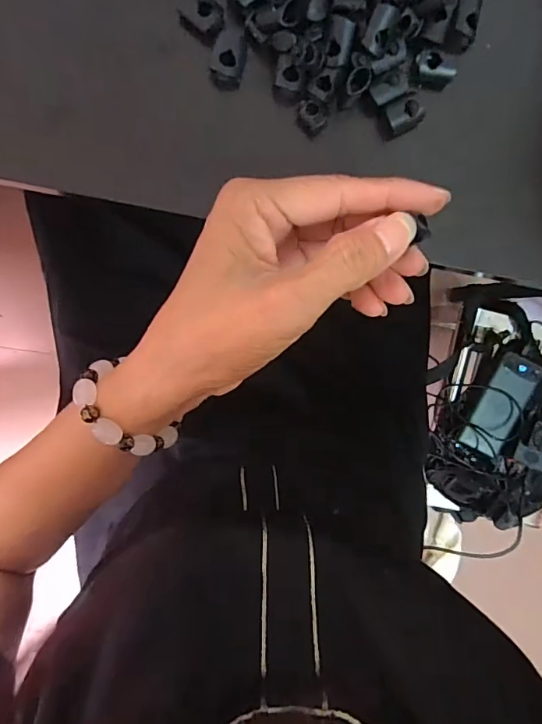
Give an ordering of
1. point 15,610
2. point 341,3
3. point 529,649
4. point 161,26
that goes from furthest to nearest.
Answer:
1. point 529,649
2. point 15,610
3. point 161,26
4. point 341,3

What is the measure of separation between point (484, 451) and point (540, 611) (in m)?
0.687

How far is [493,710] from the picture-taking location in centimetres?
18.1

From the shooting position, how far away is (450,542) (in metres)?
1.007

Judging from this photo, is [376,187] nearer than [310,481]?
Yes

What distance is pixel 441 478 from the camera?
68.9 centimetres

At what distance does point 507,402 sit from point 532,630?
766mm

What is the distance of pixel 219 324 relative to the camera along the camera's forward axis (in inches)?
7.23

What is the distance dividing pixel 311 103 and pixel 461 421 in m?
0.564

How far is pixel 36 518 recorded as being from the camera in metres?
0.266

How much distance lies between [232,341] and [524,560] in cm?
121.8

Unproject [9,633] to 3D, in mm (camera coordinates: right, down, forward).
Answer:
(-149, 155, 271)

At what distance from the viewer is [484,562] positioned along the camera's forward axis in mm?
1195

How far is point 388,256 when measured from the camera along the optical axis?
0.187 m

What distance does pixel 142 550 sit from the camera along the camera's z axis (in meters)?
0.296

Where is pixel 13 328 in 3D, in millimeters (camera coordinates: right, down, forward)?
(-529, -68, 973)

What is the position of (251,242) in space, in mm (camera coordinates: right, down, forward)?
(-8, -48, 189)

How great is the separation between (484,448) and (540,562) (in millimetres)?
615

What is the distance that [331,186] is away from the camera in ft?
0.622

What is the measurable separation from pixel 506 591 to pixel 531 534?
0.172 metres

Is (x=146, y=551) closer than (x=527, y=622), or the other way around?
(x=146, y=551)

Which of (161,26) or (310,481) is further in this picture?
(310,481)

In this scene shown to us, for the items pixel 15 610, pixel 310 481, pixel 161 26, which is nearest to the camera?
pixel 161 26
